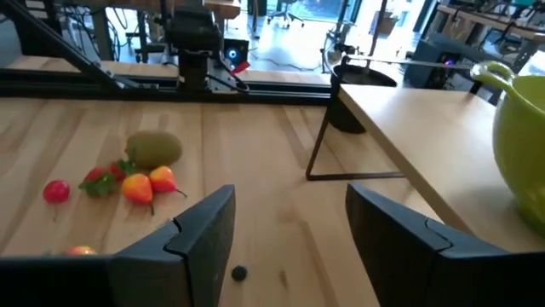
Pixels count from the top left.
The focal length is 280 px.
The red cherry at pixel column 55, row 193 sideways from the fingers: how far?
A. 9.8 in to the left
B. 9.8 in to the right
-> A
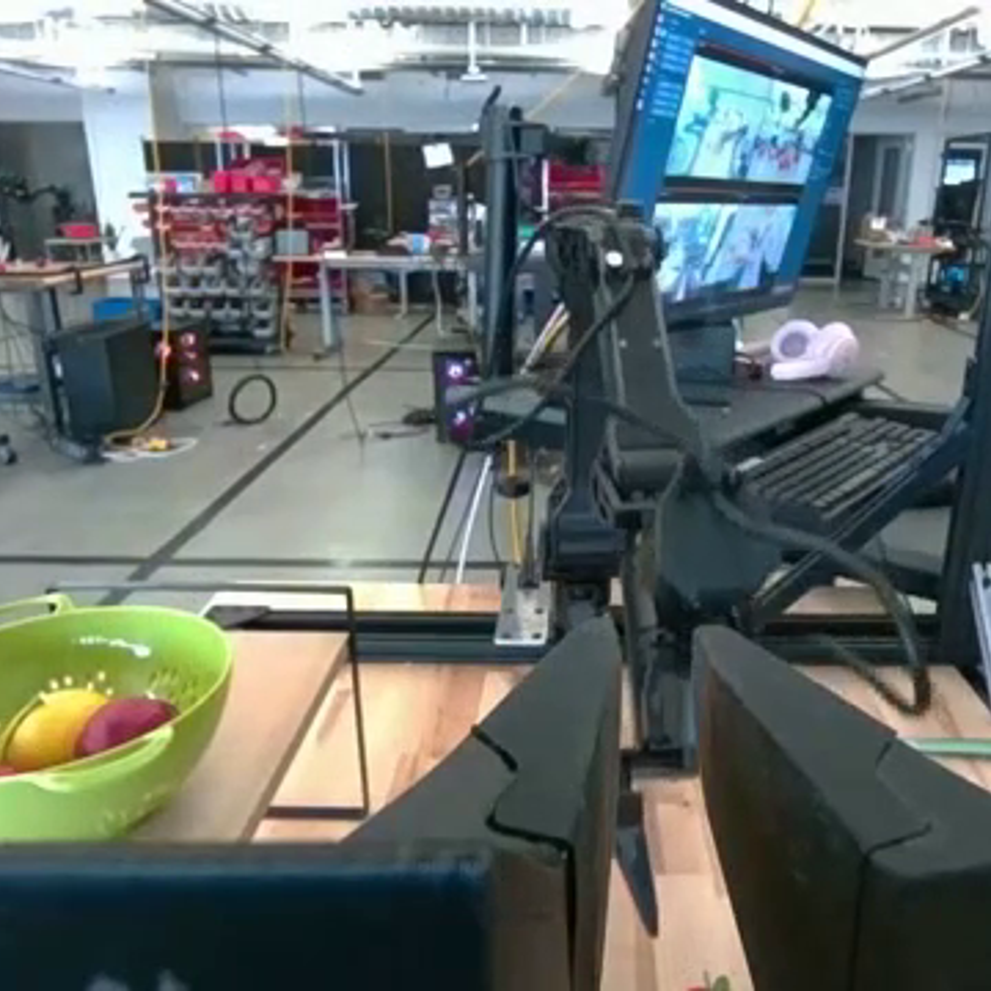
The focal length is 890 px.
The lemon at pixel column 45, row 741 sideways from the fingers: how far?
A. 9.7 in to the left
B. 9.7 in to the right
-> A
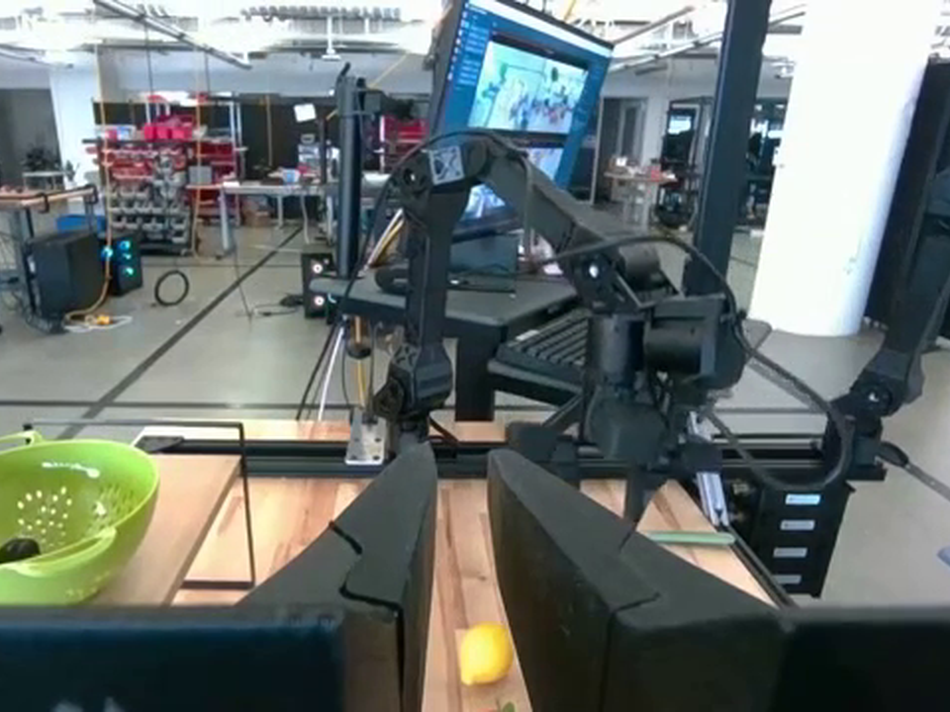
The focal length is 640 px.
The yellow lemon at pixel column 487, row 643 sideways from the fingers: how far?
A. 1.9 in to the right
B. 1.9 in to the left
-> A
